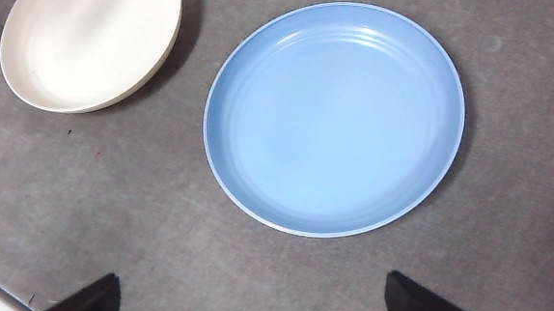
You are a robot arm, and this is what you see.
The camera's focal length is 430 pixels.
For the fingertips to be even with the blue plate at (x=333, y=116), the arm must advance 250 mm.
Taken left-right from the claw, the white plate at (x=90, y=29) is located 166 mm to the left.
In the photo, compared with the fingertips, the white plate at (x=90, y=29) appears higher.
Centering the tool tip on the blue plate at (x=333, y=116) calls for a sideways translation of 66 mm to the right.
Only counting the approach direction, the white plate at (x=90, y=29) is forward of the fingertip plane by 369 mm.
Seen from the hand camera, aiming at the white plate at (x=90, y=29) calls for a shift up.
